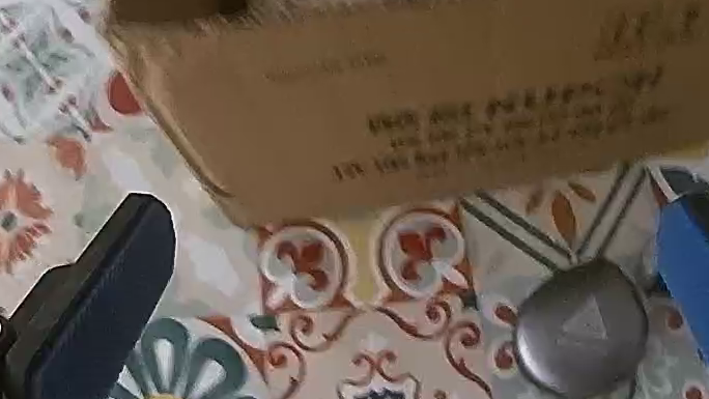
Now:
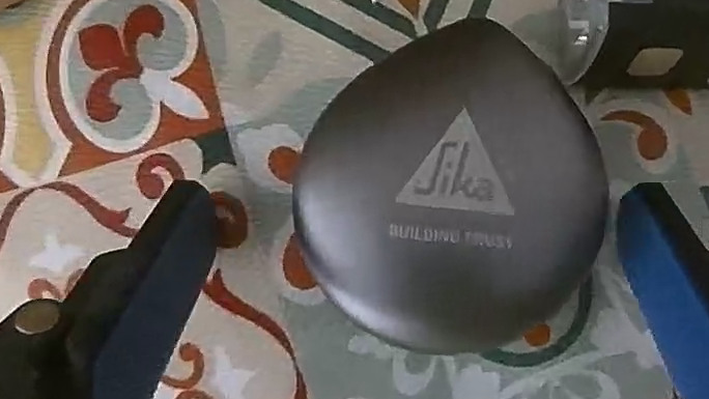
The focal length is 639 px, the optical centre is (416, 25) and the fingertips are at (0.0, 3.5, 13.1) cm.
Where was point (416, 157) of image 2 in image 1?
[570, 315]
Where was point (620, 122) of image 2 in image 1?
[661, 310]
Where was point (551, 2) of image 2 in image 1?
[638, 249]
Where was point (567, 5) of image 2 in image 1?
[645, 252]
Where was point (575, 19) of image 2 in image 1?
[647, 261]
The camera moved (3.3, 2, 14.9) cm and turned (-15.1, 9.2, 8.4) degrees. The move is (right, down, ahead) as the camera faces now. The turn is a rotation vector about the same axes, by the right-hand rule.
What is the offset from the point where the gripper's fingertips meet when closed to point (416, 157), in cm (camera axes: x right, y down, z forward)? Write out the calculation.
Same point in image 1: (570, 315)
Lens distortion: too large to triangulate
Depth ≈ 10.0 cm
Right of the camera = (x - centre x) · depth / focal length = (416 - 416) · 10.0 / 639 = 0.0 cm
Down from the camera = (y - centre y) · depth / focal length = (157 - 25) · 10.0 / 639 = 2.1 cm
From the fingertips = (right, down, depth) - fingertips = (0.0, 2.1, 10.0) - (0.0, 3.5, 13.1) = (0.0, -1.4, -3.1) cm
Is that point where the fingertips would close? no
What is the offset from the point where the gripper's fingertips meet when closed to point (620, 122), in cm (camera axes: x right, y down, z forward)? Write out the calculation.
Same point in image 1: (661, 310)
Lens distortion: too large to triangulate
Depth ≈ 13.2 cm
Right of the camera ≈ 4.4 cm
Down from the camera ≈ 2.1 cm
From the fingertips = (right, down, depth) - fingertips = (4.4, 2.1, 13.2) - (0.0, 3.5, 13.1) = (4.4, -1.4, 0.1) cm
Is that point where the fingertips would close? maybe
